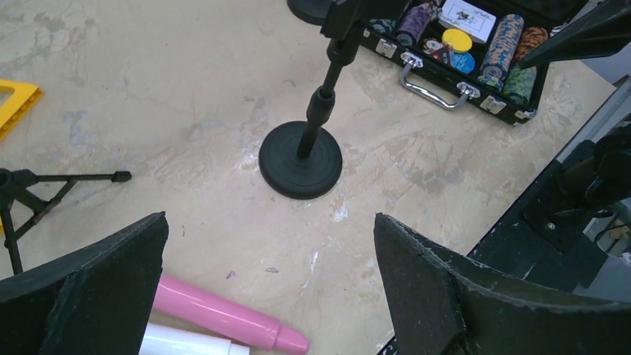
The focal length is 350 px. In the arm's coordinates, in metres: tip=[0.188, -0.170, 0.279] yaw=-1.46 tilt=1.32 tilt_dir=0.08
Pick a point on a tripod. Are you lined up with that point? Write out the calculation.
Tripod: at (5, 183)
Going straight down, the gripper lands at: (252, 295)
Gap right in the image ≈ -0.229 m
Gap up in the image ≈ 0.080 m
Image right, in the arm's axes = (cos(yaw), sin(yaw)) = (cos(-1.46), sin(-1.46)) = (0.111, -0.994)
Image up, in the arm's axes = (-sin(yaw), cos(yaw)) = (0.994, 0.111)
Move = gap right × image right + gap up × image up = -0.229 × (0.111, -0.994) + 0.080 × (0.994, 0.111) = (0.054, 0.237) m
New position = tip + move = (0.188, -0.170) + (0.054, 0.237) = (0.242, 0.067) m
Distance to move = √(0.054² + 0.237²) = 0.243 m
Lined up (within 0.02 m)? 0.243 ≥ 0.02, so no
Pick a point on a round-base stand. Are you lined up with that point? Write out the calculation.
Round-base stand: at (302, 178)
Going straight down, the gripper lands at: (252, 295)
Gap right in the image ≈ 0.055 m
Gap up in the image ≈ 0.138 m
Image right, in the arm's axes = (cos(yaw), sin(yaw)) = (cos(-1.46), sin(-1.46)) = (0.111, -0.994)
Image up, in the arm's axes = (-sin(yaw), cos(yaw)) = (0.994, 0.111)
Move = gap right × image right + gap up × image up = 0.055 × (0.111, -0.994) + 0.138 × (0.994, 0.111) = (0.143, -0.039) m
New position = tip + move = (0.188, -0.170) + (0.143, -0.039) = (0.331, -0.209) m
Distance to move = √(0.143² + (-0.039)²) = 0.148 m
Lined up (within 0.02 m)? 0.148 ≥ 0.02, so no
